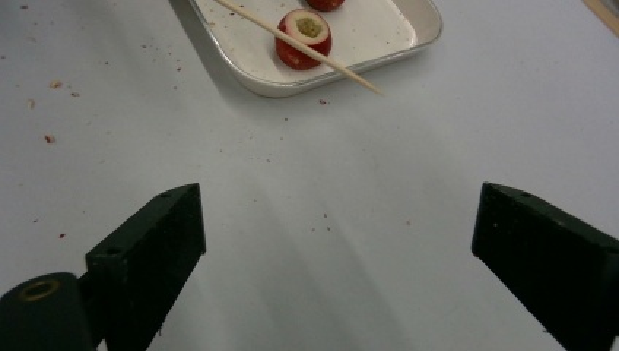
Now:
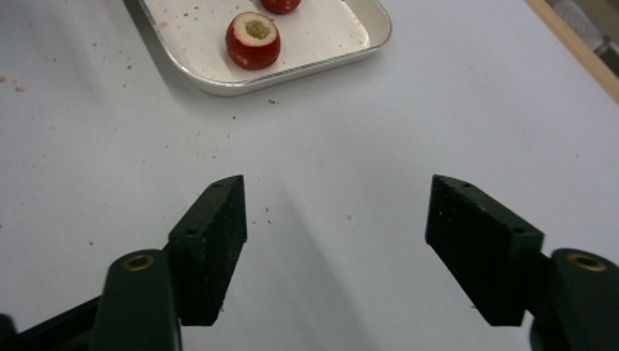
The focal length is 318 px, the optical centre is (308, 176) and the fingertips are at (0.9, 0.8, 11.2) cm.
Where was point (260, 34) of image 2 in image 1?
[311, 32]
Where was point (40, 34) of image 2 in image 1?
[92, 37]
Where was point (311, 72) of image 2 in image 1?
[361, 71]
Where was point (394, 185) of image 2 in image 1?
[452, 188]
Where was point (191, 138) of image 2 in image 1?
[245, 141]
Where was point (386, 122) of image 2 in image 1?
[438, 122]
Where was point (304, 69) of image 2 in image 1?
[357, 68]
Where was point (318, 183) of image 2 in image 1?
[375, 187]
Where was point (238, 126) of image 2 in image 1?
[291, 128]
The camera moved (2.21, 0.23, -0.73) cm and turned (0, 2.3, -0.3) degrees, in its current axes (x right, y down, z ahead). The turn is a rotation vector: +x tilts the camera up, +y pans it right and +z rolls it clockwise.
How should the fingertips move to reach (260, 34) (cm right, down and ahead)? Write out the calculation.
Match in image 1: (311, 32)
Lens distortion: small
Without the rotation = (311, 32) rotated by (0, -2.3, 0.3) degrees = (299, 32)
Parallax in x = 299 - 260 = 39 px
Pixels from centre = 299 - 308 = -9 px
Depth = (focal length × move right - pixels from centre × move ahead) / parallax = (318 × 2.21 - (-9) × (-0.73)) / 39 = (702.78 - 6.57) / 39 = 696.21 / 39 = 17.9 cm
Right of the camera = (x - centre x) × depth / focal length = (260 - 308) × 17.9 / 318 = -2.7 cm
Down from the camera = (y - centre y) × depth / focal length = (34 - 176) × 17.9 / 318 = -8.0 cm
From the fingertips = (right, down, depth) - fingertips = (-2.7, -8.0, 17.9) - (0.9, 0.8, 11.2) = (-3.6, -8.8, 6.7) cm
Between the fingers? no
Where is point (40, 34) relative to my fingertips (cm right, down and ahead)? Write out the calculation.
Match in image 1: (92, 37)
Lens distortion: small
Without the rotation = (92, 37) rotated by (0, -2.3, 0.3) degrees = (74, 32)
Parallax in x = 74 - 40 = 34 px
Pixels from centre = 74 - 308 = -234 px
Depth = (focal length × move right - pixels from centre × move ahead) / parallax = (318 × 2.21 - (-234) × (-0.73)) / 34 = (702.78 - 170.82) / 34 = 531.96 / 34 = 15.6 cm
Right of the camera ≈ -13.3 cm
Down from the camera ≈ -7.0 cm
From the fingertips = (right, down, depth) - fingertips = (-13.3, -7.0, 15.6) - (0.9, 0.8, 11.2) = (-14.2, -7.8, 4.4) cm
Between the fingers? no
